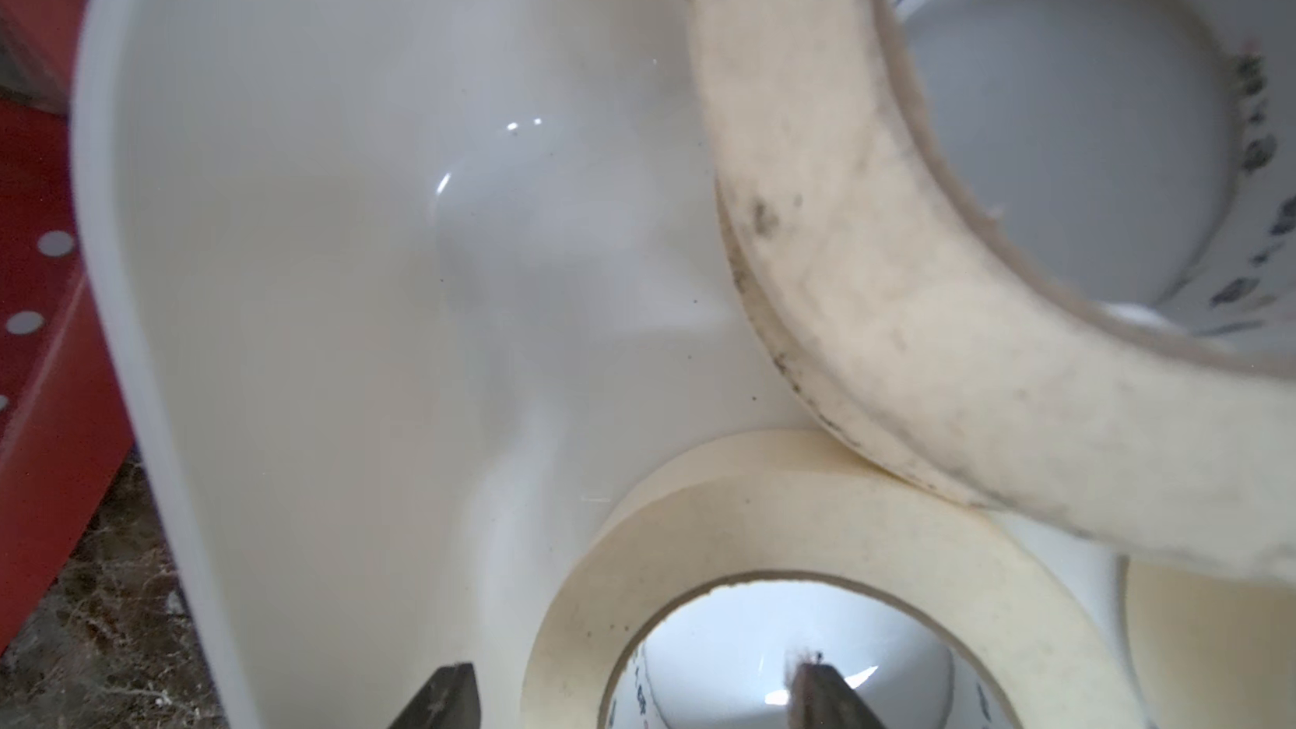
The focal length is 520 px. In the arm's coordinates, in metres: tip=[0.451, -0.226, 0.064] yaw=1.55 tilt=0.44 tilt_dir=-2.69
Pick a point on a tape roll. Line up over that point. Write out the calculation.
Tape roll: pixel (766, 505)
Going straight down, the gripper lands at: (650, 645)
Gap right in the picture ~ 0.023 m
Gap up in the picture ~ 0.029 m
Picture right, in the arm's axes = (cos(yaw), sin(yaw)) = (cos(1.55), sin(1.55)) = (0.021, 1.000)
Picture up, in the arm's axes = (-sin(yaw), cos(yaw)) = (-1.000, 0.021)
Move = gap right * picture right + gap up * picture up = 0.023 * (0.021, 1.000) + 0.029 * (-1.000, 0.021) = (-0.029, 0.024) m
Target = tip + move = (0.451, -0.226) + (-0.029, 0.024) = (0.422, -0.202) m
Distance to move = sqrt((-0.029)**2 + 0.024**2) = 0.038 m
Already lined up (within 0.02 m)? 0.038 >= 0.02, so no
